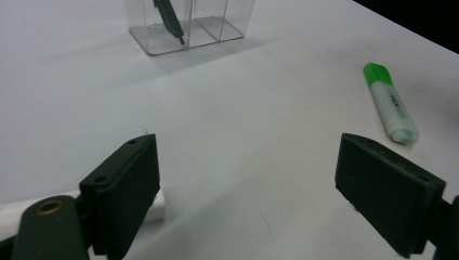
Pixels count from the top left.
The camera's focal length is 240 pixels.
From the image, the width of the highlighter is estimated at 0.027 metres.
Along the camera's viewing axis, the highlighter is 0.234 metres out.
